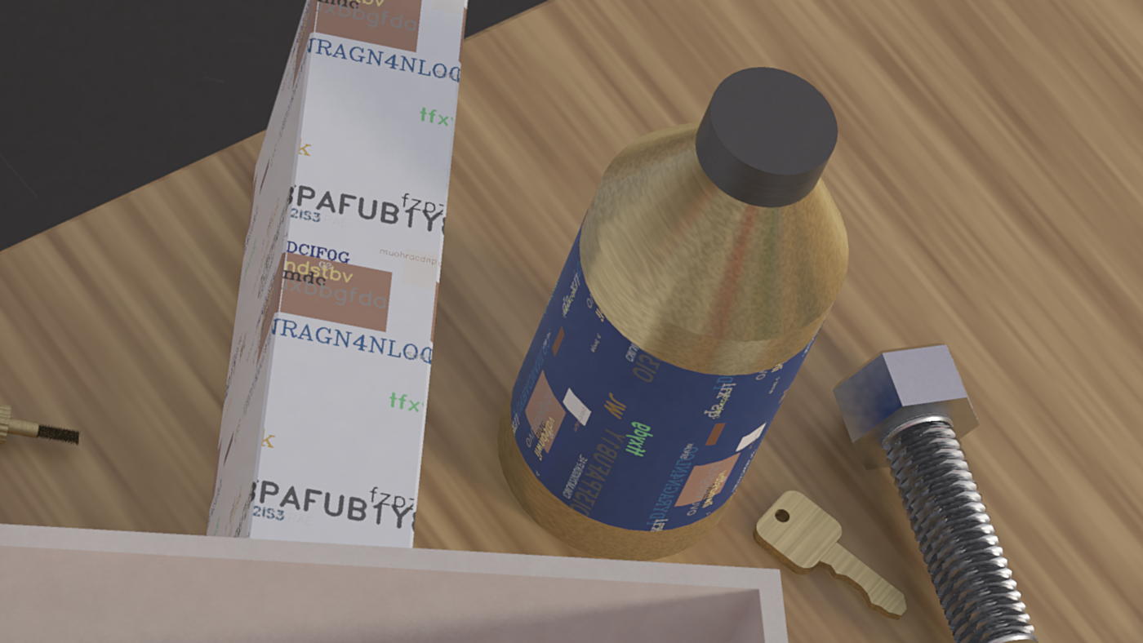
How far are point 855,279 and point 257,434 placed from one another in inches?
9.02

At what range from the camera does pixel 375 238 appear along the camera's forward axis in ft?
3.252

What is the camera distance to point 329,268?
0.984 m

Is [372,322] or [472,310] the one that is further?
[472,310]

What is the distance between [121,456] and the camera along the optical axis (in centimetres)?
104.8

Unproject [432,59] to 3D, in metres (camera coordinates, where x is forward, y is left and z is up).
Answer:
(1.024, 0.033, 0.063)

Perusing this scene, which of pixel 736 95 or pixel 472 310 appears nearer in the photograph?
pixel 736 95

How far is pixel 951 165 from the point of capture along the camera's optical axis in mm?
1161

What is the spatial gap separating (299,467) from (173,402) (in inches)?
4.53

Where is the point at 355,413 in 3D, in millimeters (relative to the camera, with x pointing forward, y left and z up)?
(963, 49, -21)

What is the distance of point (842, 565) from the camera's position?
1.077 meters

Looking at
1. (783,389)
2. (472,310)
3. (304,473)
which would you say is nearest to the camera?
(304,473)

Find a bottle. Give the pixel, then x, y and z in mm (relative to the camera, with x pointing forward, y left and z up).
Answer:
(678, 322), at (982, -25, 0)

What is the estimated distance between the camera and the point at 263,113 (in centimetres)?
219.7

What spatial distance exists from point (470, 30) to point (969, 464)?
120.2cm

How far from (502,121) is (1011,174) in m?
0.142

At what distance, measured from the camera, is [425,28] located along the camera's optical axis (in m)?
1.029

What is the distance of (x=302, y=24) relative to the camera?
1047 millimetres
